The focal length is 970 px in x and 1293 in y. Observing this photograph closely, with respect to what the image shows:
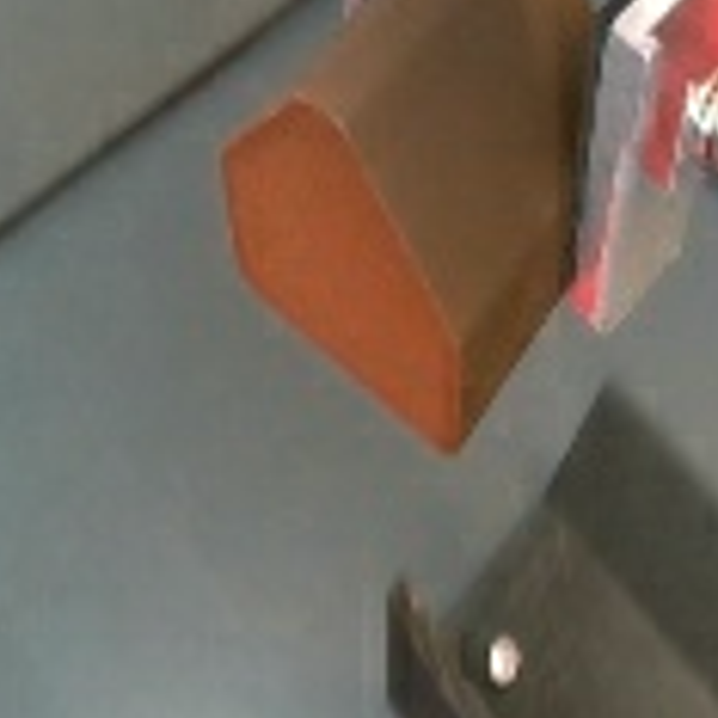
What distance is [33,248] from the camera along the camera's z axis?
15.59 inches

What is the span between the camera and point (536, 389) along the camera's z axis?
0.37 meters

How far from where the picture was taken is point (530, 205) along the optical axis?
12.1cm

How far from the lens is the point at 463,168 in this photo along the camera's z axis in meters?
0.12

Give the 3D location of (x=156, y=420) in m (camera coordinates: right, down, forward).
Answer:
(-0.074, 0.017, 0.365)

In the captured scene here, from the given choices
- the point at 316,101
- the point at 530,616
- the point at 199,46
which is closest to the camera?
the point at 316,101

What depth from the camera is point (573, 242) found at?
5.01 inches

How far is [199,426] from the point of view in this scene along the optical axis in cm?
36.3

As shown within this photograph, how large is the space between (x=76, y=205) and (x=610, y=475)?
23.0 cm

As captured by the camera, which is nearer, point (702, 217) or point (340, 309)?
point (340, 309)

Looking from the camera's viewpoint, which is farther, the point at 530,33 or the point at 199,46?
the point at 199,46

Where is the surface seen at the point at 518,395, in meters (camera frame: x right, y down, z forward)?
(0.061, 0.011, 0.365)

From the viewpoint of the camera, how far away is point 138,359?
0.38 m

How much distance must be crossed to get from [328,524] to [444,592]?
45 mm

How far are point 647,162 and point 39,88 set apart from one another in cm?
33.0

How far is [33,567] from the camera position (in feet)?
1.13

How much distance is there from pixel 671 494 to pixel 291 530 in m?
0.13

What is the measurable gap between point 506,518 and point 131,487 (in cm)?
13.5

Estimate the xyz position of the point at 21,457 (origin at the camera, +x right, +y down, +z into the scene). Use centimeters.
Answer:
(-12.2, 2.7, 36.0)

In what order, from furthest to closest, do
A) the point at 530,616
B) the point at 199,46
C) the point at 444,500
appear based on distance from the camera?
the point at 199,46 > the point at 444,500 > the point at 530,616

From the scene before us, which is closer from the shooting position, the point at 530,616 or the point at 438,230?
the point at 438,230

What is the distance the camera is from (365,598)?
1.100 feet

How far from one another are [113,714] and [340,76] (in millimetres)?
248
